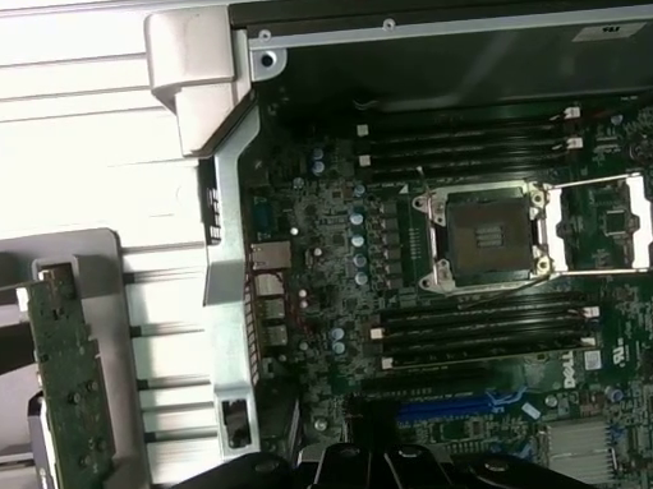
Operator: i need the depth for the processor socket at (483, 236)
(Unit: m) Digits only.
Robot: 0.346
Operator: What's nearer the camera in this picture, the spot at (423, 97) or the spot at (247, 78)?
Robot: spot at (247, 78)
Operator: Between the motherboard at (330, 247) and the spot at (162, 31), which is at greater depth?
Robot: motherboard at (330, 247)
